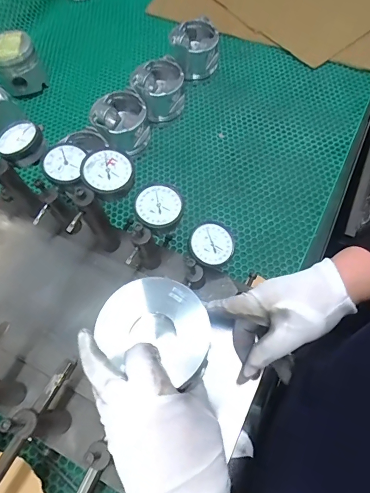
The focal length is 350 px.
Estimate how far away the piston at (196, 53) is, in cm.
77.0
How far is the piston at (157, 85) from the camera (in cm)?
70.5
